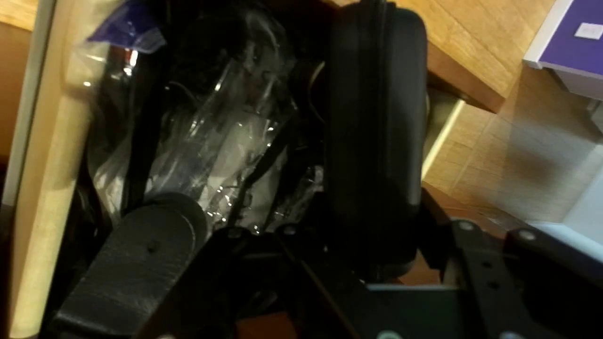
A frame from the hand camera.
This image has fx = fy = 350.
[request] Is the plastic wrapping at pixel (235,155) nearer to the point the photo was taken from than the point at (77,205)?
A. Yes B. No
[reply] B
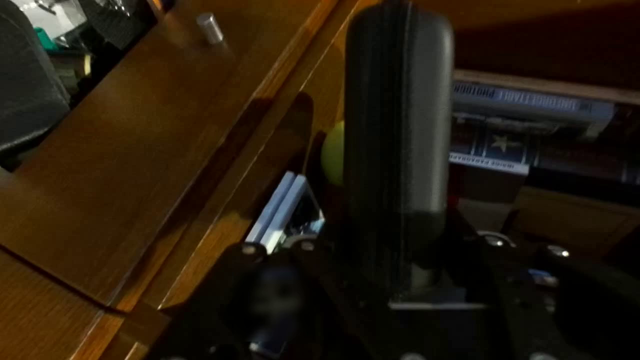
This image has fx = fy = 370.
[request] Is the point at (385,265) nearer to the point the photo was taken from than the metal knob at pixel (210,29)?
A. Yes B. No
[reply] A
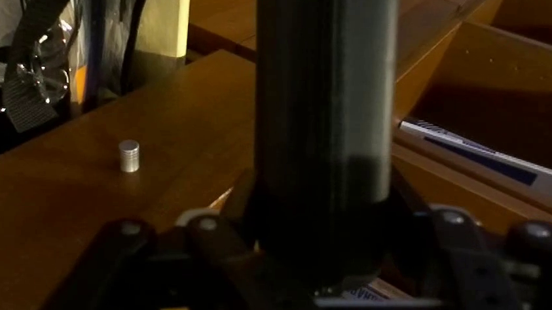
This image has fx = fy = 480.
[request] Is the pouch at pixel (325,65) nearer to the point the photo was taken from than the point at (137,239)?
A. No B. Yes
[reply] A
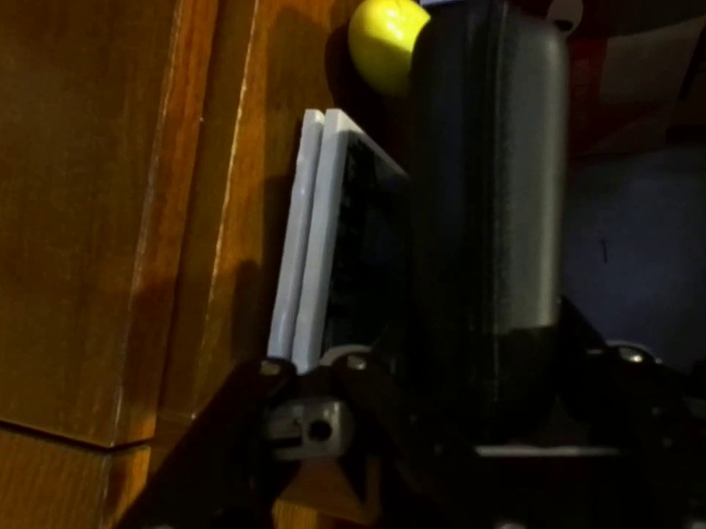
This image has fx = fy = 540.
[request] Is the point at (67,342) nearer to the point the photo was taken from than the pouch at pixel (493,184)?
A. Yes B. No
[reply] B
